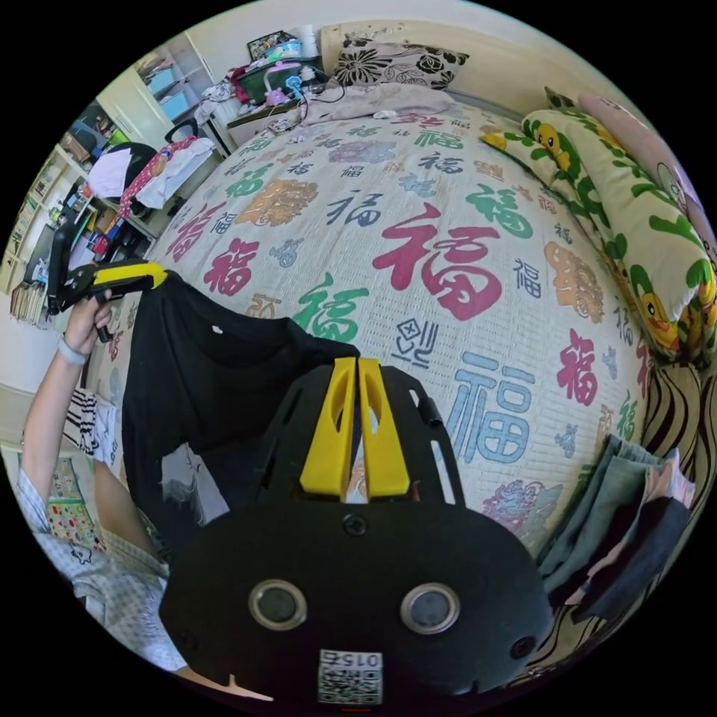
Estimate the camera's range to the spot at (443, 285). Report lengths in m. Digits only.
0.262
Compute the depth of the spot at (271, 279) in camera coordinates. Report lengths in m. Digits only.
0.297
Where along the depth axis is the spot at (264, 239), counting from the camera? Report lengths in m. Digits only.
0.319
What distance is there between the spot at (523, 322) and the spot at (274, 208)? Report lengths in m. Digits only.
0.486
